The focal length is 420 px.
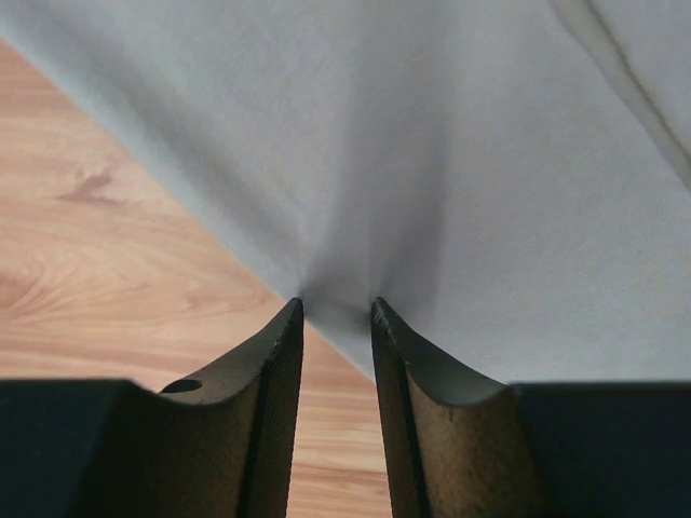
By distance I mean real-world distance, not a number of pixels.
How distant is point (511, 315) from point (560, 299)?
0.017 meters

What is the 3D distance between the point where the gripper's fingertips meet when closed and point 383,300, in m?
0.017

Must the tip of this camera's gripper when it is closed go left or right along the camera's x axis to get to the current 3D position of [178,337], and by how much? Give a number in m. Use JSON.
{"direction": "left", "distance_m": 0.065}

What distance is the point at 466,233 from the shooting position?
135 mm

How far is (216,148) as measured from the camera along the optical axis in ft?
0.429

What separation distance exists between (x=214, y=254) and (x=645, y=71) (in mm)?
140

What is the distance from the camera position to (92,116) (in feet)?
0.429

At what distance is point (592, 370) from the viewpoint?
155mm

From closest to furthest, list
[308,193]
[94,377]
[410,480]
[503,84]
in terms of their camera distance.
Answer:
[410,480], [503,84], [308,193], [94,377]

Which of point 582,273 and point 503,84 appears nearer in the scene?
point 503,84

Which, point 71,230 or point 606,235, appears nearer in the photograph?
point 606,235

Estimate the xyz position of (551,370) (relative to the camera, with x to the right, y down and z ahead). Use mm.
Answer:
(80, 43, 157)

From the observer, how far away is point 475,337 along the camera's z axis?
0.154 metres

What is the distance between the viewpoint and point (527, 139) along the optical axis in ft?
0.392

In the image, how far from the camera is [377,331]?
12.7 cm

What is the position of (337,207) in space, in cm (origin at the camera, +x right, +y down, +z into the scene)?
(-0.1, -1.6, 13.6)

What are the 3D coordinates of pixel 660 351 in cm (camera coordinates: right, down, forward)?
(11.4, 3.4, 14.8)

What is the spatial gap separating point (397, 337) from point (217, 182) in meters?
0.076

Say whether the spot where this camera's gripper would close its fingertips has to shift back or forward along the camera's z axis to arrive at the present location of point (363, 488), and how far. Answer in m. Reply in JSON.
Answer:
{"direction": "forward", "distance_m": 0.052}

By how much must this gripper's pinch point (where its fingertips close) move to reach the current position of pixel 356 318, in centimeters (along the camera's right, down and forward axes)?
(0.7, 0.3, 0.6)

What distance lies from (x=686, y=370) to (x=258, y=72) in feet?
0.586

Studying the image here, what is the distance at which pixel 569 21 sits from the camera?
4.14 inches

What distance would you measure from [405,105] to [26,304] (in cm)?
17.0

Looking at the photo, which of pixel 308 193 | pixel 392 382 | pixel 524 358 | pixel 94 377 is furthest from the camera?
pixel 94 377

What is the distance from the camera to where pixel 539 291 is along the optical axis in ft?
0.466

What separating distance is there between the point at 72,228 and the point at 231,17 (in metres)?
0.095

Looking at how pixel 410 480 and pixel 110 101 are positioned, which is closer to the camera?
pixel 410 480
